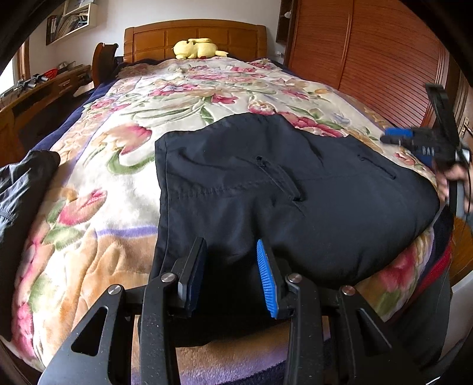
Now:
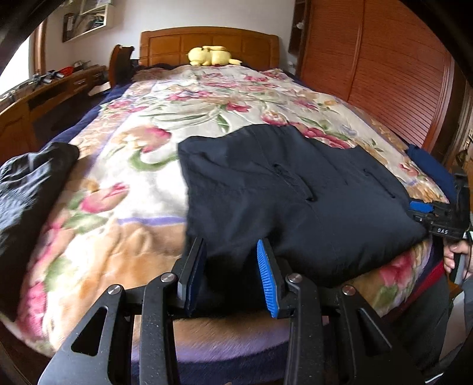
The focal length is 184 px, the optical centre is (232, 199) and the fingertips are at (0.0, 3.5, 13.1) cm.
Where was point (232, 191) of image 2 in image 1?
[209, 193]
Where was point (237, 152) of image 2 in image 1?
[217, 145]
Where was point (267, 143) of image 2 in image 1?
[250, 133]
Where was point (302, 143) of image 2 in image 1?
[289, 132]
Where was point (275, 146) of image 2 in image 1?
[259, 136]
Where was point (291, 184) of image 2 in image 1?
[277, 180]
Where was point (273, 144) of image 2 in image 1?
[256, 134]
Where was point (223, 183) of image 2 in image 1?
[200, 184]
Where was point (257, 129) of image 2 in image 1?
[239, 119]
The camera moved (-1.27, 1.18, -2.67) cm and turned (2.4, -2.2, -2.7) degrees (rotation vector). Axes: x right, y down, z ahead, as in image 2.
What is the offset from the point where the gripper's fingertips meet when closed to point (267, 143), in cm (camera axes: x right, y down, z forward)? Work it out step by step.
Same point in image 1: (250, 133)
Lens distortion: small
Without the rotation = (250, 133) rotated by (-2.4, 2.2, 2.7) degrees = (260, 142)
Parallax in x = 260 − 267 = -7 px, too small to triangulate
Depth ≈ 28.4 cm
Right of the camera ≈ 5.7 cm
Down from the camera ≈ -9.1 cm
From the fingertips = (right, down, depth) − fingertips = (5.7, -9.1, 28.4) − (0.0, 3.5, 13.1) = (5.7, -12.6, 15.3) cm
Between the fingers? no
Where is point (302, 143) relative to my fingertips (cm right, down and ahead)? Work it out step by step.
Same point in image 1: (289, 132)
Lens distortion: small
Without the rotation = (289, 132) rotated by (-2.4, 2.2, 2.7) degrees = (299, 143)
Parallax in x = 299 − 302 = -3 px, too small to triangulate
Depth ≈ 29.8 cm
Right of the camera ≈ 12.5 cm
Down from the camera ≈ -9.9 cm
From the fingertips = (right, down, depth) − fingertips = (12.5, -9.9, 29.8) − (0.0, 3.5, 13.1) = (12.5, -13.4, 16.7) cm
Between the fingers? no
